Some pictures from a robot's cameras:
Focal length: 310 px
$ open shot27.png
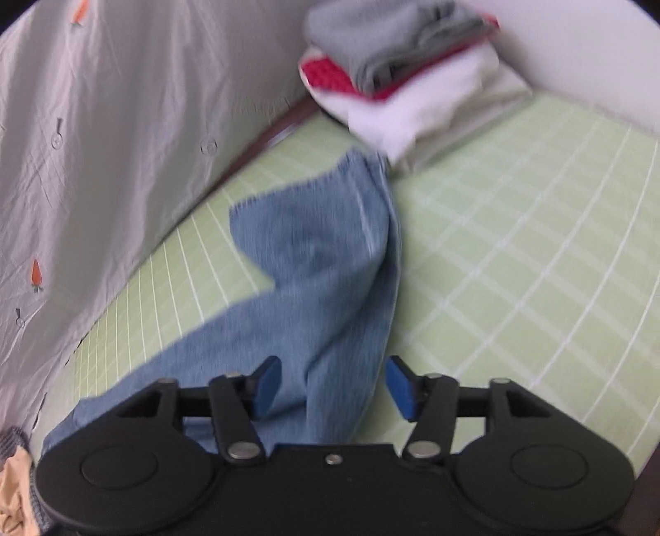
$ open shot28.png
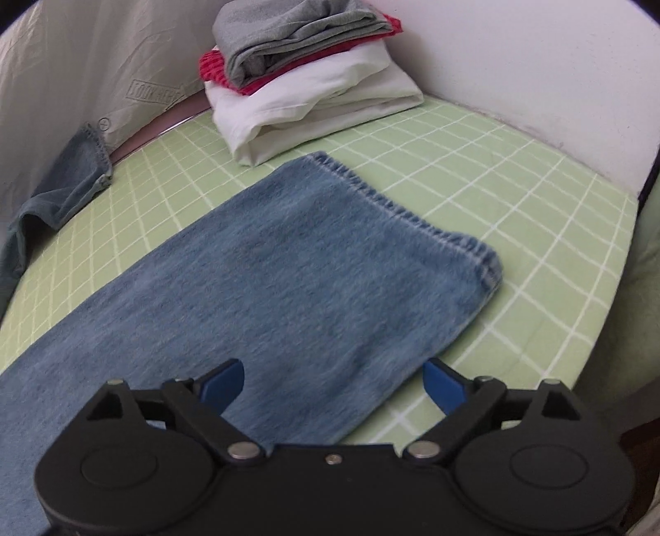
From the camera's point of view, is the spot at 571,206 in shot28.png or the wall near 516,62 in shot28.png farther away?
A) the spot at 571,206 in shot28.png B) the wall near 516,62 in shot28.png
B
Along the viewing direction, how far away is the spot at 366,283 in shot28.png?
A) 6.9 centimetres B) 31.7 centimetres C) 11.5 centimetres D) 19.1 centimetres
D
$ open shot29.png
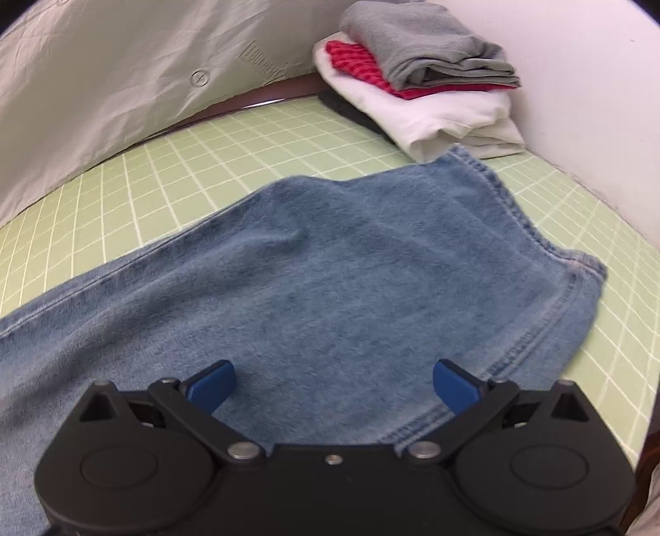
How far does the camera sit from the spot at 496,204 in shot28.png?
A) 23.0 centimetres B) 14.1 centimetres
A
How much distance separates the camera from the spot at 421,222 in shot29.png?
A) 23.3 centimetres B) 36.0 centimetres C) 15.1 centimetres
A
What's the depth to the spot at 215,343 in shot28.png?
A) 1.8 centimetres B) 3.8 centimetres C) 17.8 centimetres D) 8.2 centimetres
C
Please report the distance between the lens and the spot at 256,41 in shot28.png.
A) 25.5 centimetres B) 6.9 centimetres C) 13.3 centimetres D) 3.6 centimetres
A
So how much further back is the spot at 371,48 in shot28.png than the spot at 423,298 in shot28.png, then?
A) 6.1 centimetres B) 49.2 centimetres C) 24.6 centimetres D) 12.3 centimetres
D
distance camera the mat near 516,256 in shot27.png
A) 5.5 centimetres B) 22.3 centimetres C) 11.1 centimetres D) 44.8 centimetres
B
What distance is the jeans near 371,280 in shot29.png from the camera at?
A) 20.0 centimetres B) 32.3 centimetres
A
